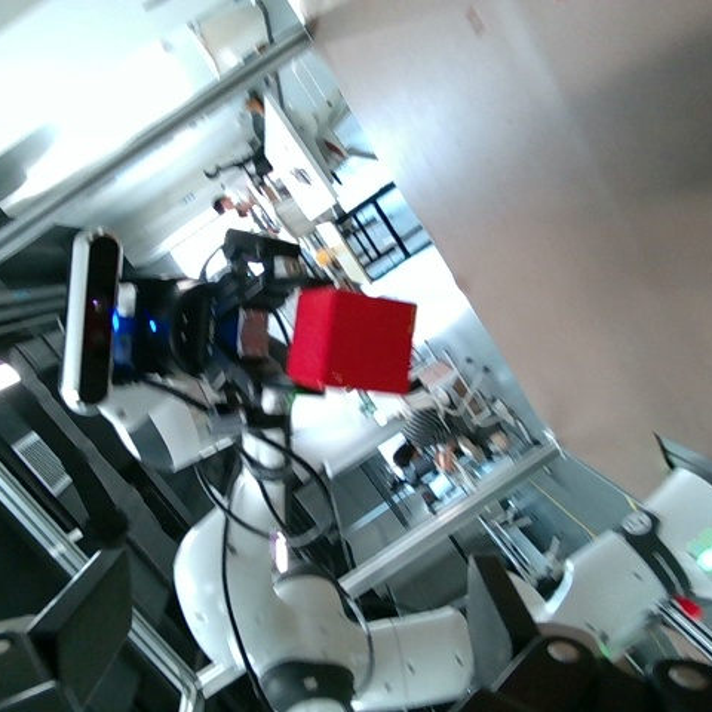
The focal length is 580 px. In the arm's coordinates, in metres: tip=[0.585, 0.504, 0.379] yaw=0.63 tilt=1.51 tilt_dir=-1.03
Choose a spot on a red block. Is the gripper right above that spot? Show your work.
Red block: at (350, 337)
Where the gripper would land: right of the image
Offset right in the image ≈ -0.049 m
Offset up in the image ≈ -0.151 m
Image right, in the arm's axes = (cos(yaw), sin(yaw)) = (cos(0.63), sin(0.63)) = (0.808, 0.589)
Image up, in the arm's axes = (-sin(yaw), cos(yaw)) = (-0.589, 0.808)
Move = offset right × image right + offset up × image up = -0.049 × (0.808, 0.589) + (-0.151) × (-0.589, 0.808) = (0.049, -0.151) m
Target = tip + move = (0.585, 0.504) + (0.049, -0.151) = (0.634, 0.353) m
Length of the move = √(0.049² + (-0.151)²) = 0.159 m
Lined up (within 0.02 m)? 0.159 ≥ 0.02, so no
